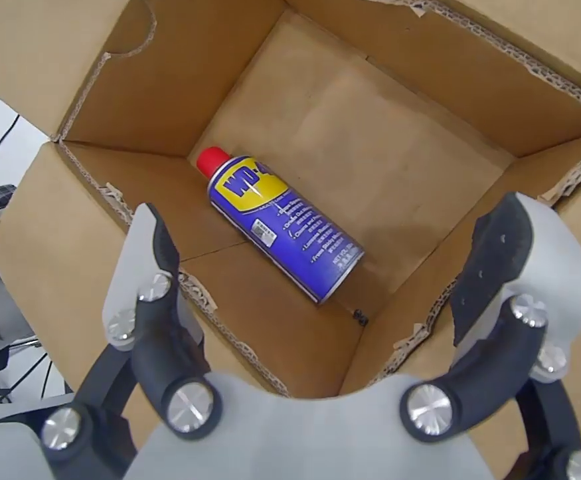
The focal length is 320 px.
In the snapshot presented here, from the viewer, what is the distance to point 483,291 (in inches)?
3.32

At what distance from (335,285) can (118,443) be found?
21.4 centimetres

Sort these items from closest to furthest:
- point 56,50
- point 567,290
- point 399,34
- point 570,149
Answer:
1. point 567,290
2. point 570,149
3. point 399,34
4. point 56,50

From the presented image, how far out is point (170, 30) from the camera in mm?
249

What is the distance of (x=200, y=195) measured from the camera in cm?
33.9

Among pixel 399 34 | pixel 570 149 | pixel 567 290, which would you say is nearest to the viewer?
pixel 567 290

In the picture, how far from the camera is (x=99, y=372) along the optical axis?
0.087 m

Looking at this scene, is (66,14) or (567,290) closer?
(567,290)

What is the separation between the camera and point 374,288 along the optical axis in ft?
1.075

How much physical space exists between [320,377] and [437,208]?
18.1cm

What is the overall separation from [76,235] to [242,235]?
0.134 metres

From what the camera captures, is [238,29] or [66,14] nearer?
[66,14]

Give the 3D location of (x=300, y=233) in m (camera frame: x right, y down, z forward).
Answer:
(0.008, -0.006, 0.285)

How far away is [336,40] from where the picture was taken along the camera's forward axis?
30.5 cm

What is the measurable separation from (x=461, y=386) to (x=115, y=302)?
8.7 cm

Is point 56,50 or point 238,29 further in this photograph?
point 238,29

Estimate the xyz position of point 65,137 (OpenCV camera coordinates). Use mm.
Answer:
(-184, -83, 261)

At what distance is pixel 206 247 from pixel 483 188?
0.830 ft

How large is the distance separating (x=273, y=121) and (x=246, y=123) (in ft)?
0.113

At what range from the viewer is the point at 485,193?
0.882 feet

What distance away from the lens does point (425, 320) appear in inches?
6.98

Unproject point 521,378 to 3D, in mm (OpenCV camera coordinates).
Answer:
(47, 29, 63)

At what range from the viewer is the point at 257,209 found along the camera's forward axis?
0.295 metres
